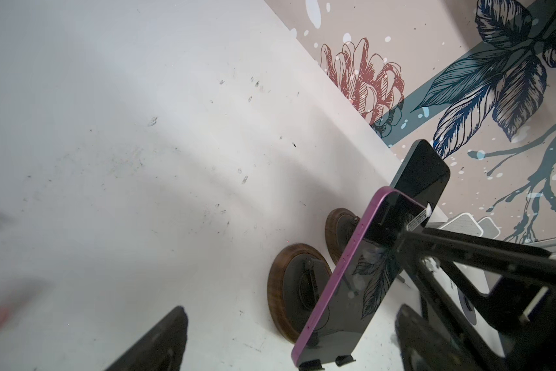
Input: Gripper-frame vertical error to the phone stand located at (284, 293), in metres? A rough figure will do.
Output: 0.09 meters down
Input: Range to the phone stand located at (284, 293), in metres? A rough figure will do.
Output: about 0.21 meters
